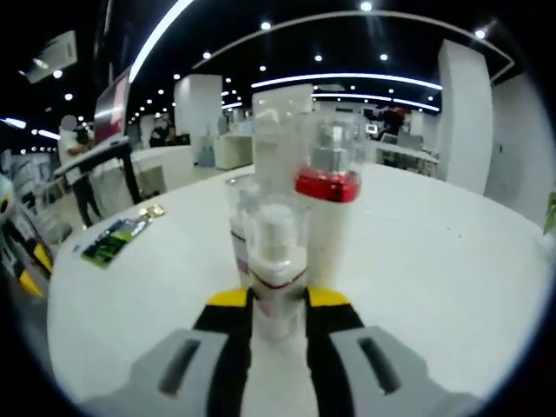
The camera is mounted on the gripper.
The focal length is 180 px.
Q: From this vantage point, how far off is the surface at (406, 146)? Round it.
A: 241cm
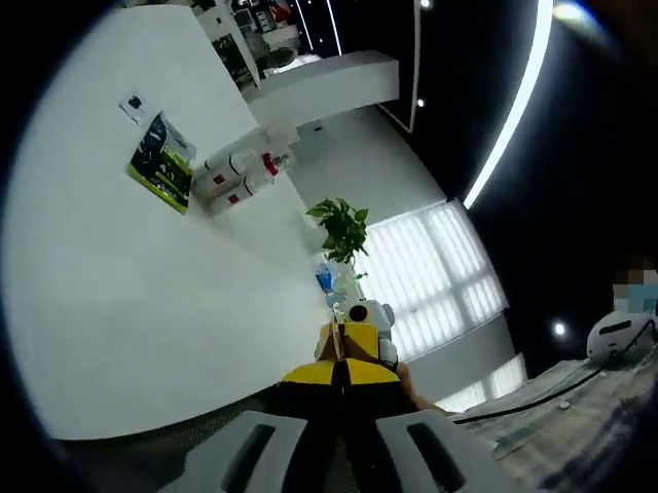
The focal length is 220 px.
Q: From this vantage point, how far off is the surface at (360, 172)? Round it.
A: 288cm
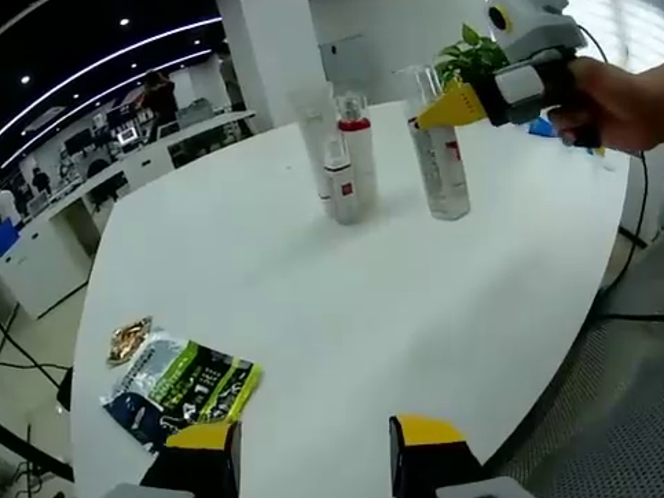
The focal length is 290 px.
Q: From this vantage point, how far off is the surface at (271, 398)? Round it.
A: 20cm
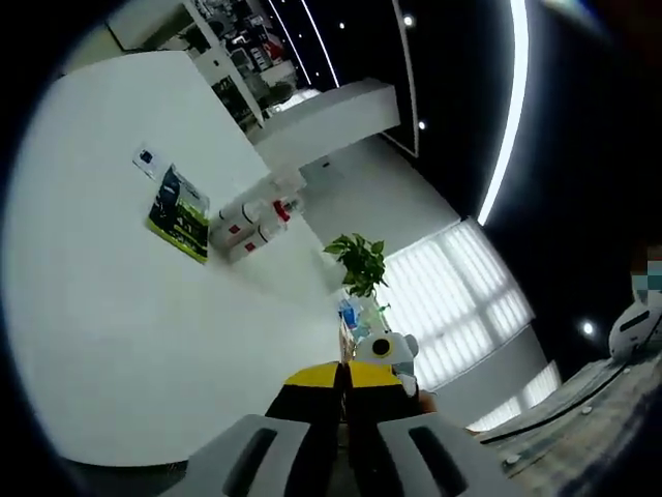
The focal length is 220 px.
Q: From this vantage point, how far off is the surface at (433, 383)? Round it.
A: 199cm
